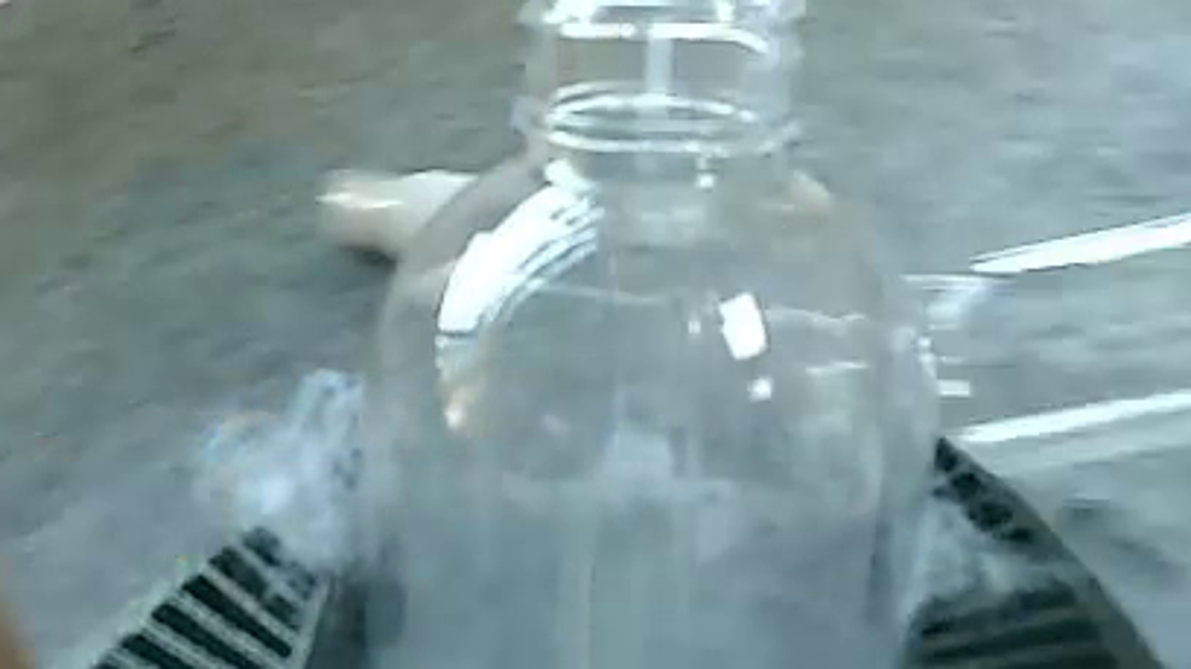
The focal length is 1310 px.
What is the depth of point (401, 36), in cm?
38.3
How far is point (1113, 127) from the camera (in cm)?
30.0
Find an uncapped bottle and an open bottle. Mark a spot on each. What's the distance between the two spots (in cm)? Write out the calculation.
Uncapped bottle: at (631, 448), depth ≈ 10.1 cm
Open bottle: at (646, 331), depth ≈ 10.2 cm
Gap in the image plane ≈ 0.9 cm
Depth gap = 10.2 − 10.1 = 0.1 cm
Distance = √(gap in the image plane² + depth gap²) = √(0.9² + 0.1²) = 0.9 cm
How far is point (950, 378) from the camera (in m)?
0.256
